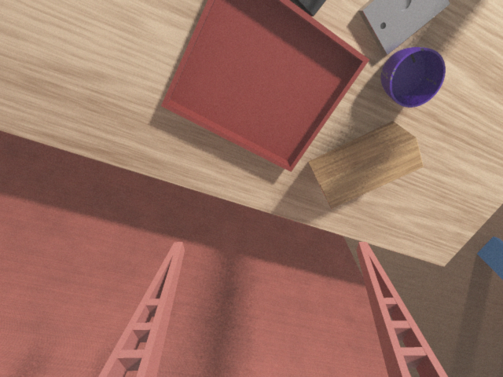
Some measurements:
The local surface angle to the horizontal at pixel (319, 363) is 90°.
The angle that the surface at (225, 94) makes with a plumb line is 90°.
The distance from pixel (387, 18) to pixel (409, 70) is 7.3 cm.
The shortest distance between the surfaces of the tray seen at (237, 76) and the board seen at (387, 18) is 2.1 cm.
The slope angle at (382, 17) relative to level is 0°.
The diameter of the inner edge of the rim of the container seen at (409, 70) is 6.2 cm.
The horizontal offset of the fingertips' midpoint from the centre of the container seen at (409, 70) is 20.0 cm.
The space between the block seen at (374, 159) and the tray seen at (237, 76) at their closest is 2.2 cm.
